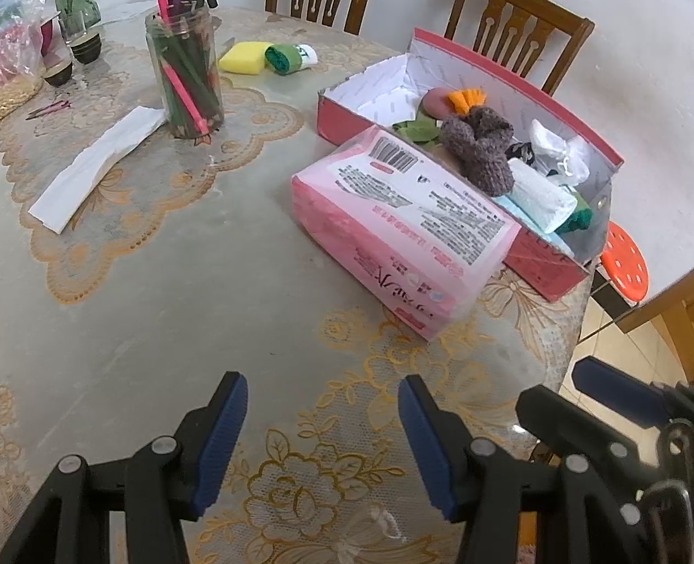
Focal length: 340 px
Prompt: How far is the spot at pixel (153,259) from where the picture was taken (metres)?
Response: About 0.226 metres

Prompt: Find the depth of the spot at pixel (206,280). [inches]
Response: About 8.8 inches

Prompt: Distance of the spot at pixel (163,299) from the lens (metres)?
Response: About 0.213 metres

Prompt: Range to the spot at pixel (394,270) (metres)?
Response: About 0.198 metres

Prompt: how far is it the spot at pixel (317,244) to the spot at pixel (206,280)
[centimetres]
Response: About 8.6 centimetres

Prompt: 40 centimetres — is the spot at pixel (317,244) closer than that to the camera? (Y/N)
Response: Y

